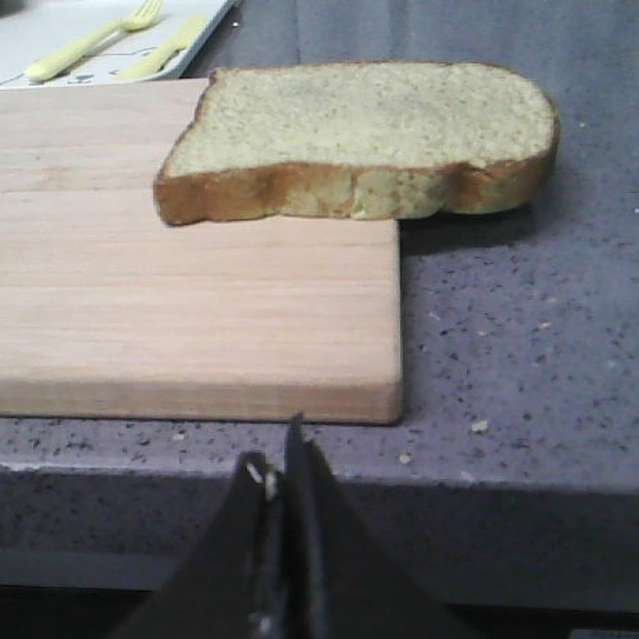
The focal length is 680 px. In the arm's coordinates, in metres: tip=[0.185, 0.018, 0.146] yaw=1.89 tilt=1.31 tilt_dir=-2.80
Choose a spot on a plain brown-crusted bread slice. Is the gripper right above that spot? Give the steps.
Plain brown-crusted bread slice: pixel (363, 138)
Going straight down, the gripper lands at: (306, 624)
Offset right in the picture ≈ 0.032 m
Offset up in the picture ≈ 0.162 m
Picture right, in the arm's axes = (cos(yaw), sin(yaw)) = (cos(1.89), sin(1.89)) = (-0.314, 0.949)
Picture up, in the arm's axes = (-sin(yaw), cos(yaw)) = (-0.949, -0.314)
Move = offset right × picture right + offset up × picture up = 0.032 × (-0.314, 0.949) + 0.162 × (-0.949, -0.314) = (-0.164, -0.021) m
Goal = tip + move = (0.185, 0.018) + (-0.164, -0.021) = (0.021, -0.003) m
Distance to move = √((-0.164)² + (-0.021)²) = 0.165 m
Lined up (within 0.02 m)? 0.165 ≥ 0.02, so no
